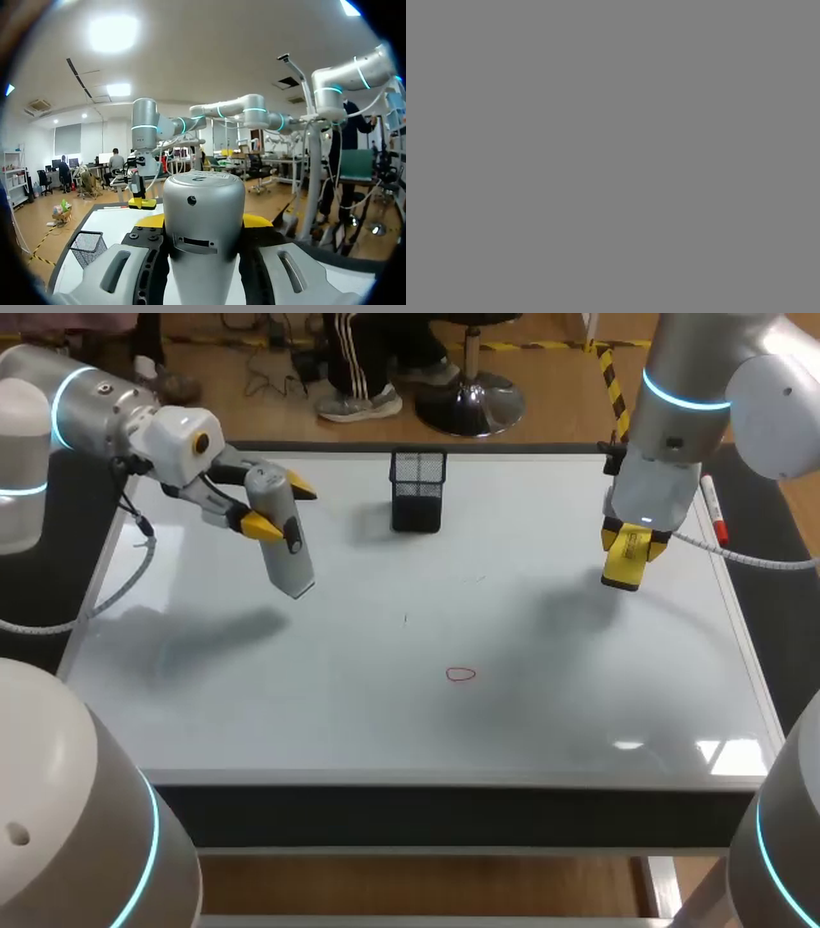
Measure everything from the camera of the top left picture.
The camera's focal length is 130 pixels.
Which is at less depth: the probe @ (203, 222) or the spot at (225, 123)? The probe @ (203, 222).
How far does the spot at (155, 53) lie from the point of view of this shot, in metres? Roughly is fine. About 1.6 metres.
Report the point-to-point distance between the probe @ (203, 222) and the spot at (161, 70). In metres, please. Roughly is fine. About 2.8 metres.
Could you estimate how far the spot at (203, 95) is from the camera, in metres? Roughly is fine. About 3.5 metres.
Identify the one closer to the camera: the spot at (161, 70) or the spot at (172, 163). The spot at (161, 70).
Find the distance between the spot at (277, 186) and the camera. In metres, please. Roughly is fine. About 3.1 metres.
